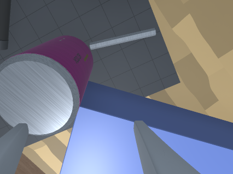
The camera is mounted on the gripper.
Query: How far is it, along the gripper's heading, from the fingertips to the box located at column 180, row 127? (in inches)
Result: 2.2
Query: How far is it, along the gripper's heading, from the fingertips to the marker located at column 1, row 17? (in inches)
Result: 5.0
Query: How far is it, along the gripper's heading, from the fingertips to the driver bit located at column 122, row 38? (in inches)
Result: 4.8
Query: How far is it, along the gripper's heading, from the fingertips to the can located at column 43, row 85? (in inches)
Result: 0.5
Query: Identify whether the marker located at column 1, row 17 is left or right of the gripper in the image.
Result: left
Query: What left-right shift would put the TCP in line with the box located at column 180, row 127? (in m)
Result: right by 0.101
